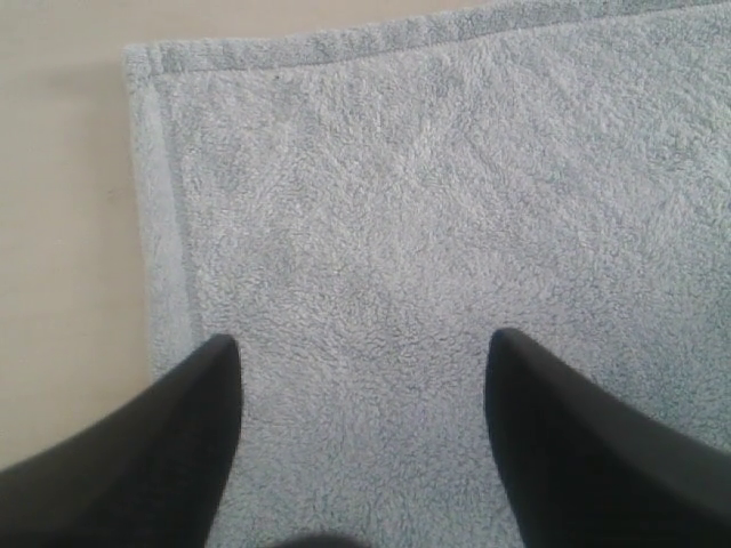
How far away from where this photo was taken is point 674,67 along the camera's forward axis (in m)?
0.316

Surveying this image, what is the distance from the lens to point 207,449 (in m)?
0.095

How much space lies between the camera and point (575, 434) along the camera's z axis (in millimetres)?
79

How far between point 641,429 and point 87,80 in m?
0.318

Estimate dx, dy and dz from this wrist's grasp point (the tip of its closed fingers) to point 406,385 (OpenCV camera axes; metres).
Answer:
(0.017, 0.028, 0.125)

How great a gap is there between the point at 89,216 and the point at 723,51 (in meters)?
0.353

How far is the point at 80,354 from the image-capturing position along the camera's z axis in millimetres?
249

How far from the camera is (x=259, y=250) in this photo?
0.268 meters

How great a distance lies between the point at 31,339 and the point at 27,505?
22.7 cm

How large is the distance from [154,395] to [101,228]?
0.210m

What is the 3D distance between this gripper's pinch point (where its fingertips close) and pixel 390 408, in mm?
127

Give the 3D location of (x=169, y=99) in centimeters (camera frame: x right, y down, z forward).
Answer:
(-10.4, -8.0, 30.3)

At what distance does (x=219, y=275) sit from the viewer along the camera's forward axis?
10.36 inches

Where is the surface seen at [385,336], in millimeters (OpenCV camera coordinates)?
(10, 40, 253)

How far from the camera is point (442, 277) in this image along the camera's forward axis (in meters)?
0.265

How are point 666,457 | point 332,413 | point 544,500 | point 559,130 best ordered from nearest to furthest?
point 666,457, point 544,500, point 332,413, point 559,130

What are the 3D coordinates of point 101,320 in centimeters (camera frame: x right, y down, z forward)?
(-11.8, 3.2, 25.5)

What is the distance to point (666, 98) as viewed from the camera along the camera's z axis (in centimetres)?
30.8

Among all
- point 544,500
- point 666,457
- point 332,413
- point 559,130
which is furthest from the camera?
point 559,130

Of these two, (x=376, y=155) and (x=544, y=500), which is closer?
(x=544, y=500)

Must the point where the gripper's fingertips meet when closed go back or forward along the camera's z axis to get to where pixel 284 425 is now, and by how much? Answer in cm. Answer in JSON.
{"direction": "forward", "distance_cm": 11.7}

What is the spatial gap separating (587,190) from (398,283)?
109 millimetres

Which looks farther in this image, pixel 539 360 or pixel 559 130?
pixel 559 130

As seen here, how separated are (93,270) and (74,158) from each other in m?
0.064

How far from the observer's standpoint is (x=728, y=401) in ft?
0.814

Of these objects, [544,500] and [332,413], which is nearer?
[544,500]

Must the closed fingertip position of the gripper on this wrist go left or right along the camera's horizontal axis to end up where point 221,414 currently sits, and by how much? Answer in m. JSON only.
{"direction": "left", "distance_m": 0.027}
